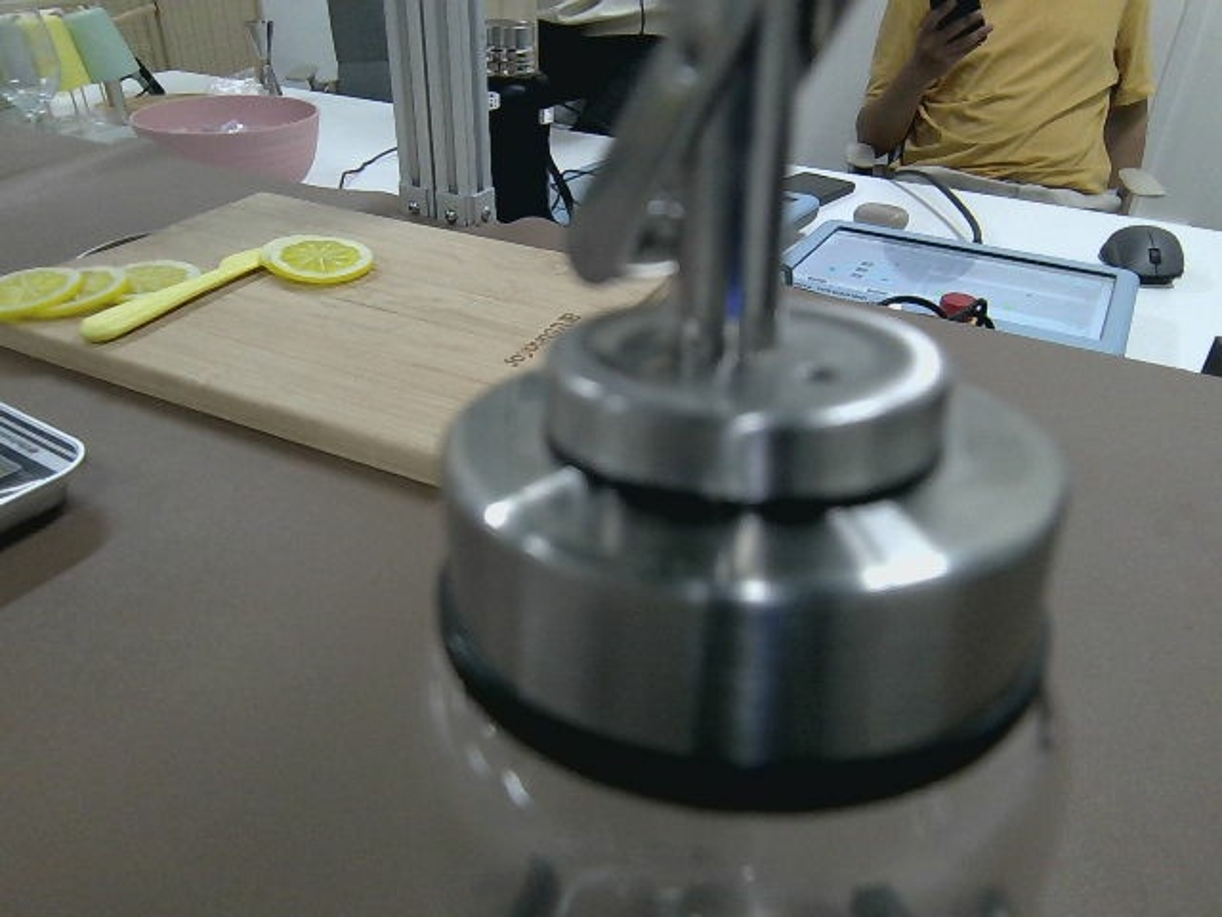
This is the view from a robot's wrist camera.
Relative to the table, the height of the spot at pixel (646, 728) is 5 centimetres.
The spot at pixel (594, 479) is 9 centimetres above the table.
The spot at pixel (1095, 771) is 0 centimetres above the table.
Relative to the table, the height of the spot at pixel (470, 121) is 8 centimetres.
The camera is 22 centimetres above the table.
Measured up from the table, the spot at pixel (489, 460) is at 8 centimetres.
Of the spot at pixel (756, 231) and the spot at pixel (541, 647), the spot at pixel (541, 647) is lower.
